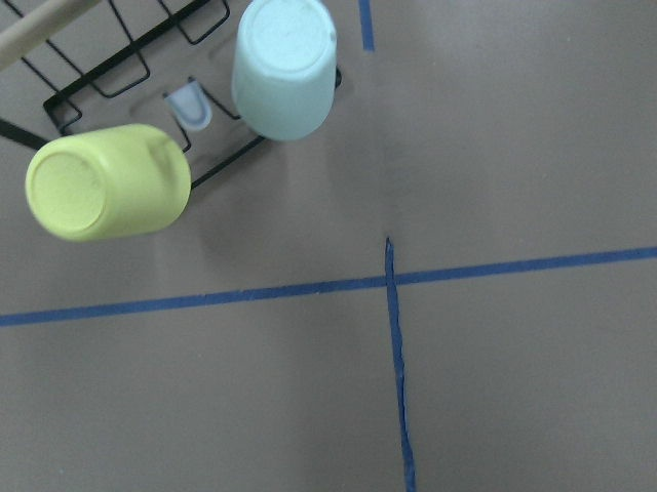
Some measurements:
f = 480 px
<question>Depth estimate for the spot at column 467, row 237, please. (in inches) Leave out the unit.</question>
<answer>17.2</answer>
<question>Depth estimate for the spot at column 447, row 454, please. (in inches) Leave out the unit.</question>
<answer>17.0</answer>
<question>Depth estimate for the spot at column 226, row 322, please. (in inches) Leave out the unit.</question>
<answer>16.7</answer>
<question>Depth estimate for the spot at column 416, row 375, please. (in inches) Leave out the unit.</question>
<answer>17.0</answer>
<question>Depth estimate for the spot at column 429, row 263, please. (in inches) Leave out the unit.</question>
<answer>17.1</answer>
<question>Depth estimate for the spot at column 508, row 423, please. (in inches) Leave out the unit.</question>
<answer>17.2</answer>
